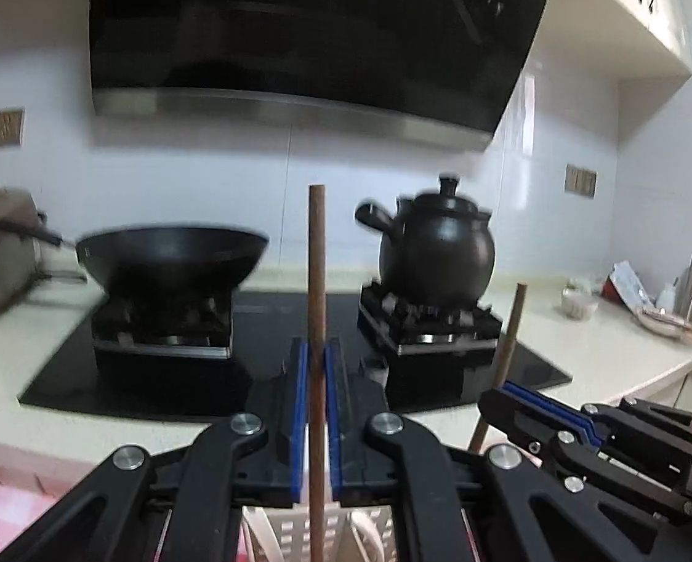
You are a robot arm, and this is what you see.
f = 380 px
<question>Distance of the spot at pixel (563, 165) from the lens? Measure in cm.</question>
<answer>105.2 cm</answer>
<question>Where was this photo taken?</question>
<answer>It was taken in a kitchen with white tiled walls and a pale countertop.</answer>
<question>distance the black clay pot located at (436, 246) and the spot at pixel (266, 454)
Measure in cm.</question>
<answer>54.4 cm</answer>
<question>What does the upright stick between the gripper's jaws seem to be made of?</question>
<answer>Brown wood</answer>
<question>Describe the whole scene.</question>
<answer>A gripper with black arms and blue-lined jaws is in front of a kitchen counter, with a thin brown stick upright between its jaws. Behind it, a dark wok and a lidded black pot sit on the two burners of a black stove, under a dark range hood. A second gripper is at the right, and more items are on the counter beyond it.</answer>
<question>Is the distance from the camera to the spot at pixel (156, 476) greater than the distance to the black clay pot located at (436, 246)? Answer yes or no.</question>
<answer>No</answer>
<question>how far away is the spot at pixel (73, 394) from the camera in this shot
Measure in cm.</question>
<answer>35.0 cm</answer>
